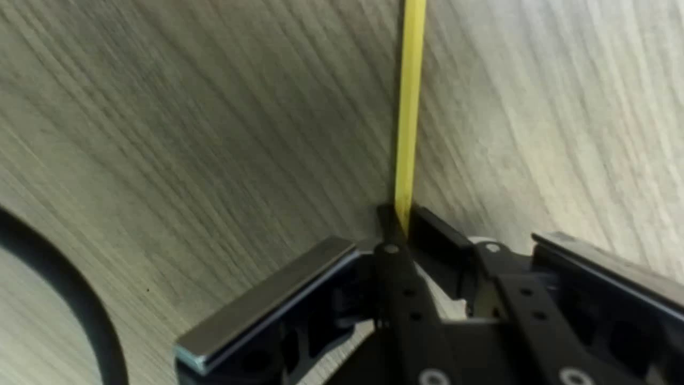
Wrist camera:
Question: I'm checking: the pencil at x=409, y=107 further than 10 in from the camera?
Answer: no

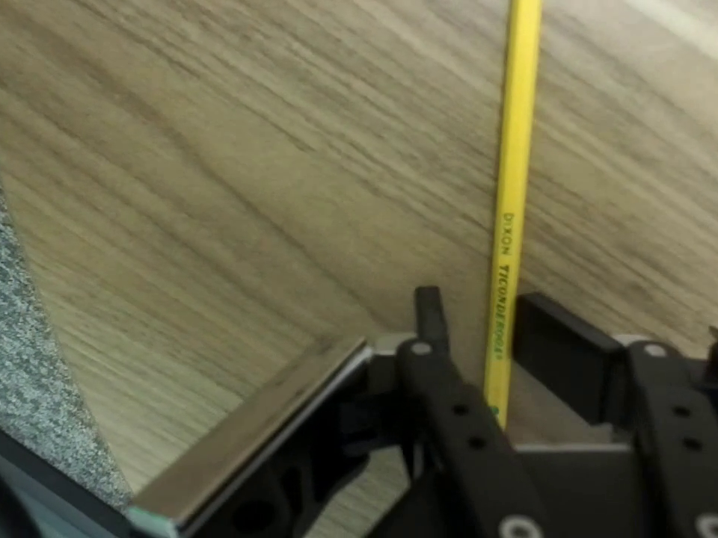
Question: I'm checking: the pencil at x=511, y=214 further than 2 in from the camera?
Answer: yes

